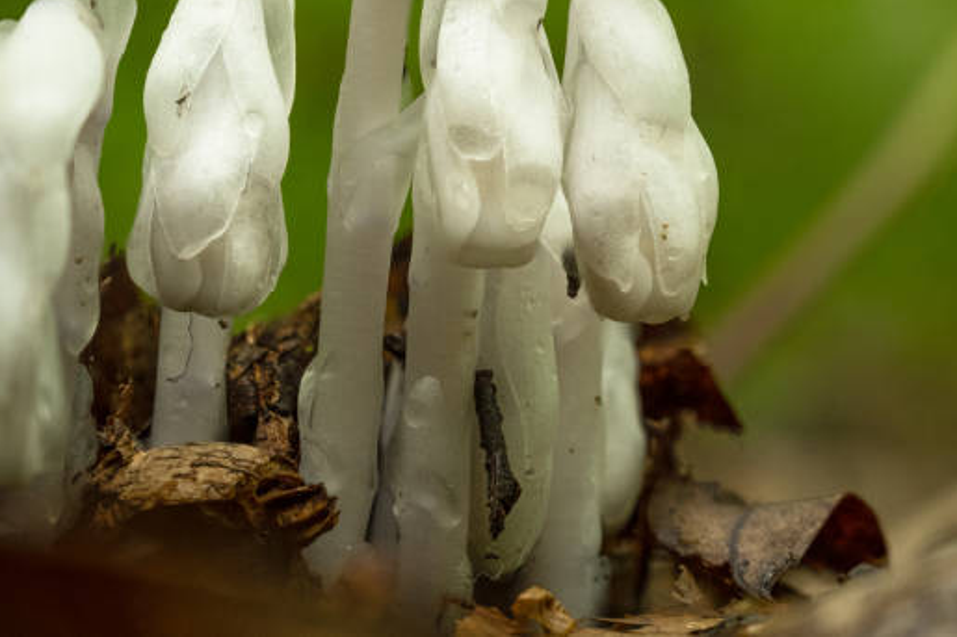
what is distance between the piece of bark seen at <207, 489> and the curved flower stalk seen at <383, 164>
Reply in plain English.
That's roughly 2.3 cm.

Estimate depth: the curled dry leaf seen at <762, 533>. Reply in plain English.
14.9 cm or so.

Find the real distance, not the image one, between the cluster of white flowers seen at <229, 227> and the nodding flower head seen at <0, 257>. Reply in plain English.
They're about 1.4 cm apart.

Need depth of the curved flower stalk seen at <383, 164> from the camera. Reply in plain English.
Roughly 13.1 cm.

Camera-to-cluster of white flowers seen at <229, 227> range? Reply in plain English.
11.7 cm or so.

